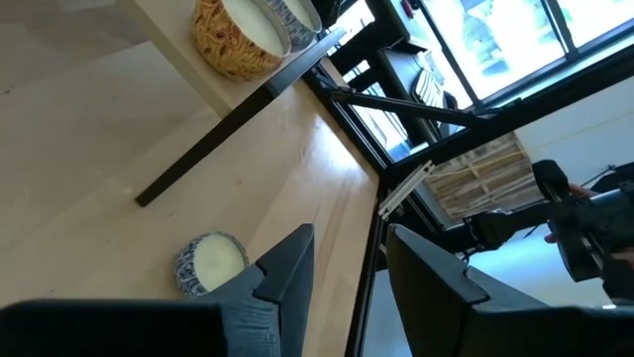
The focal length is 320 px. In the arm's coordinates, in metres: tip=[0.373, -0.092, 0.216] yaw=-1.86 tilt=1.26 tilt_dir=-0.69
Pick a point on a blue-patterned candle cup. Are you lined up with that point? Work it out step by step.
Blue-patterned candle cup: at (212, 259)
Where the gripper would land if lowered vertically: (86, 346)
Gap right in the picture ~ 0.057 m
Gap up in the picture ~ 0.075 m
Picture right, in the arm's axes = (cos(yaw), sin(yaw)) = (cos(-1.86), sin(-1.86)) = (-0.285, -0.958)
Picture up, in the arm's axes = (-sin(yaw), cos(yaw)) = (0.958, -0.285)
Move = gap right * picture right + gap up * picture up = 0.057 * (-0.285, -0.958) + 0.075 * (0.958, -0.285) = (0.056, -0.076) m
Target = tip + move = (0.373, -0.092) + (0.056, -0.076) = (0.429, -0.168) m
Length of the move = sqrt(0.056**2 + (-0.076)**2) = 0.094 m
Lined up (within 0.02 m)? 0.094 >= 0.02, so no
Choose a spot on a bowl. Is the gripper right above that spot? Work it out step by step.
Bowl: at (239, 30)
Where the gripper would land if lowered vertically: (86, 346)
Gap right in the picture ~ -0.048 m (measured parallel to the ground, though from here the point appears right of the landing spot)
Gap up in the picture ~ 0.125 m
Picture right, in the arm's axes = (cos(yaw), sin(yaw)) = (cos(-1.86), sin(-1.86)) = (-0.285, -0.958)
Picture up, in the arm's axes = (-sin(yaw), cos(yaw)) = (0.958, -0.285)
Move = gap right * picture right + gap up * picture up = -0.048 * (-0.285, -0.958) + 0.125 * (0.958, -0.285) = (0.133, 0.010) m
Target = tip + move = (0.373, -0.092) + (0.133, 0.010) = (0.506, -0.082) m
Length of the move = sqrt(0.133**2 + 0.010**2) = 0.133 m
Lined up (within 0.02 m)? 0.133 >= 0.02, so no
